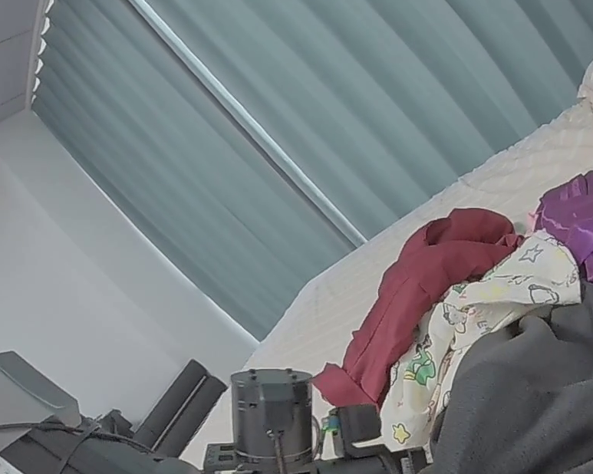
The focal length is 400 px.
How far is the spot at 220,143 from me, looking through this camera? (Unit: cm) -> 228 cm.
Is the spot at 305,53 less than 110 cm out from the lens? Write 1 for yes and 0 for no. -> 0
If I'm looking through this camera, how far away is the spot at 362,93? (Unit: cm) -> Close to 168 cm.
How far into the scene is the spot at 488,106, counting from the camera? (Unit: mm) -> Roughly 1413 mm.
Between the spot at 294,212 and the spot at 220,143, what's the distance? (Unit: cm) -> roughly 56 cm
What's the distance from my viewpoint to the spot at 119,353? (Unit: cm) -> 294 cm from the camera.
